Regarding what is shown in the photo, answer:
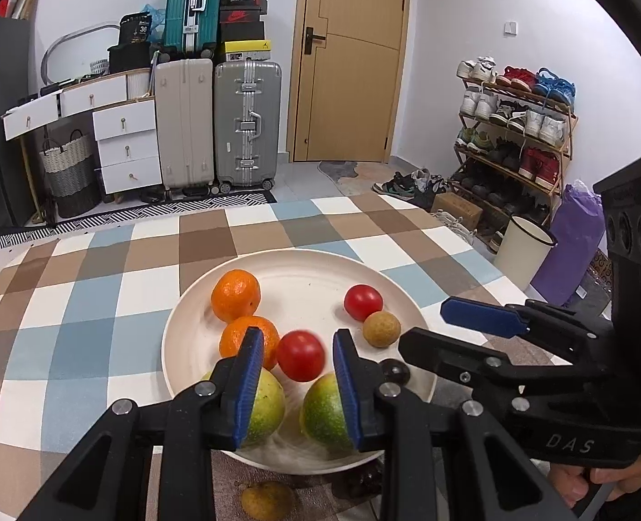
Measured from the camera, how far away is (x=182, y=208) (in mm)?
1277

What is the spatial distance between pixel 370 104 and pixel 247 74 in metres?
1.193

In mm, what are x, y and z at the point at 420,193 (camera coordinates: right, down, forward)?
(610, -406, 1592)

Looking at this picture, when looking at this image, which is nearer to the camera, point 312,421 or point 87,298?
point 312,421

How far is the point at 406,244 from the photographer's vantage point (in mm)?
351

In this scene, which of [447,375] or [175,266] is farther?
[175,266]

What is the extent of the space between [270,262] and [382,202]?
0.877ft

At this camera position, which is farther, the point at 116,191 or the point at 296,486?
the point at 116,191

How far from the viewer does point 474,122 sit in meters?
1.377

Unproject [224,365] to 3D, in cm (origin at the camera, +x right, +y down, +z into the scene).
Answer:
(-3.4, 3.8, 9.1)

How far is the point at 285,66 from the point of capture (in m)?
1.565

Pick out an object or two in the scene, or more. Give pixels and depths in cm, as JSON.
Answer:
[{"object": "brownish fruit", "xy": [267, 501], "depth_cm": 9.6}, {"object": "blurred tomato", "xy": [299, 356], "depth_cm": 14.2}]

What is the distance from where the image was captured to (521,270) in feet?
3.133

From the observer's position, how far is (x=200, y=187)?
1.378 m

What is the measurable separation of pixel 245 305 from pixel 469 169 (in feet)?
5.554

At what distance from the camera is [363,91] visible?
187.9 cm

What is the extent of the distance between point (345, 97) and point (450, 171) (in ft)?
3.129

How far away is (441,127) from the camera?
5.767ft
